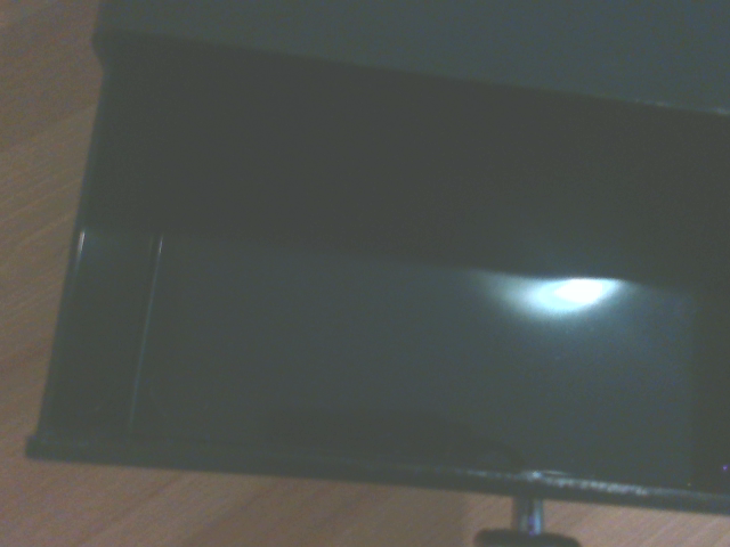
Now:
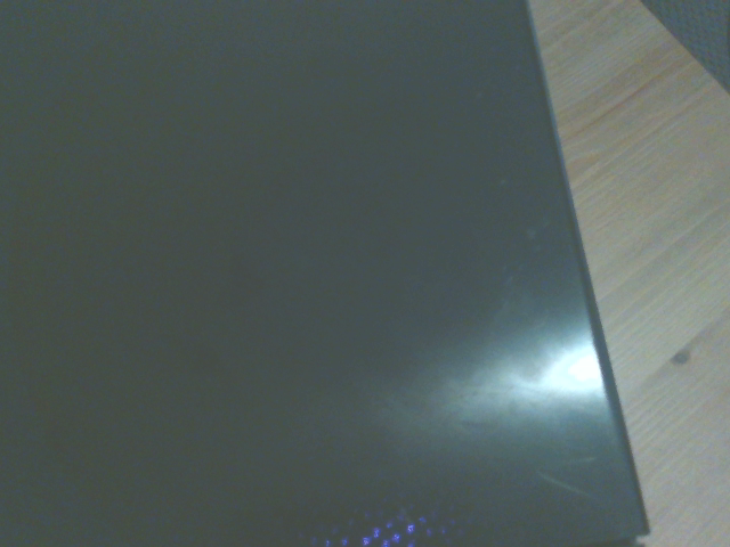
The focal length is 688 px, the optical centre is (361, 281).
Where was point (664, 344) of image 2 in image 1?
out of view
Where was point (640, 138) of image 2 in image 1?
out of view
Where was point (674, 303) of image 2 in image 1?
out of view
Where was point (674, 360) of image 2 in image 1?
out of view
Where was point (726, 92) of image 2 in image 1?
out of view
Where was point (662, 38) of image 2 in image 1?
out of view
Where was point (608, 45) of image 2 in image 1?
out of view
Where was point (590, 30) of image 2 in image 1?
out of view
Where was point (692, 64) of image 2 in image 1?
out of view
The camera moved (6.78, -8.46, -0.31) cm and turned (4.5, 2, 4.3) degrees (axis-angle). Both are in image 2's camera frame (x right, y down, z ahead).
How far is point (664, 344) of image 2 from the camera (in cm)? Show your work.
Match in image 1: out of view, so can't triangulate
Depth by eye ≈ 31.9 cm
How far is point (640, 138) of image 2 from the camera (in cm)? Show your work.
Match in image 1: out of view, so can't triangulate
Depth by eye ≈ 35.2 cm
